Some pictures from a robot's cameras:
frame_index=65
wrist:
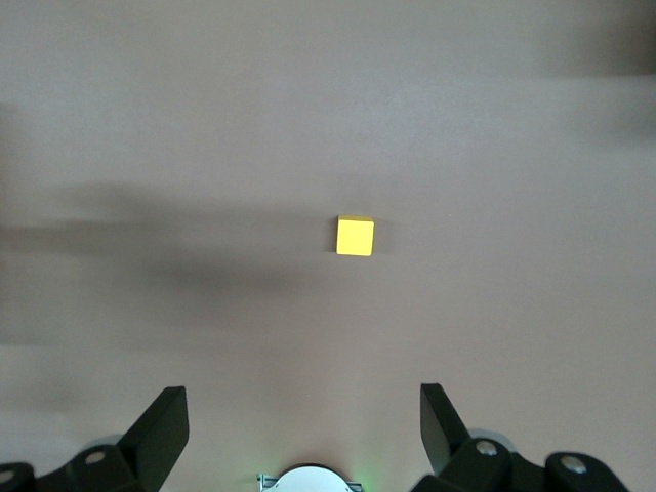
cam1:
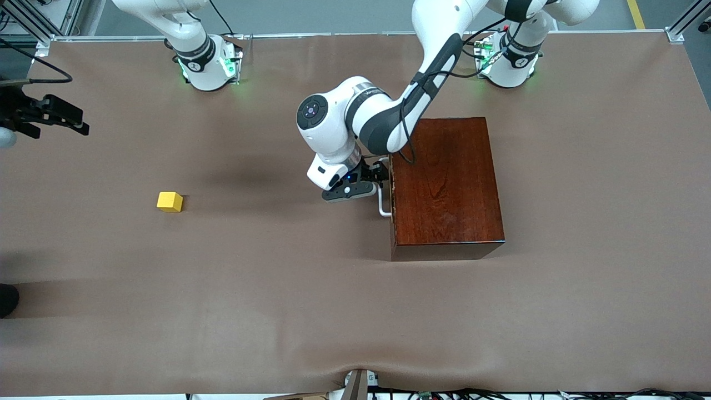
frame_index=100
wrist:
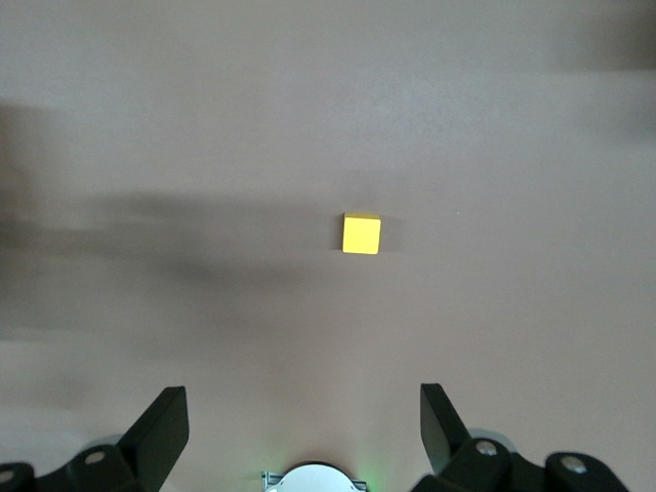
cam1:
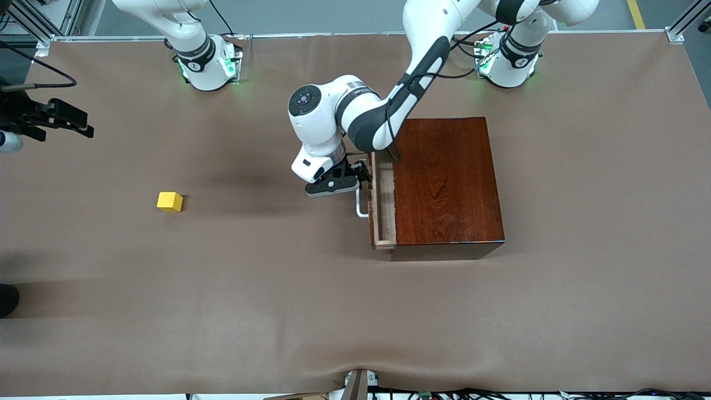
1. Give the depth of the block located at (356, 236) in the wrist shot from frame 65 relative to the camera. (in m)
About 0.555 metres.
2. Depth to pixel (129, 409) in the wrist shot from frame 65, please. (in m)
About 0.688 metres.
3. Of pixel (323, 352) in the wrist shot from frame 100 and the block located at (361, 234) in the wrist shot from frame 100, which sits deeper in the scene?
Pixel (323, 352) in the wrist shot from frame 100.
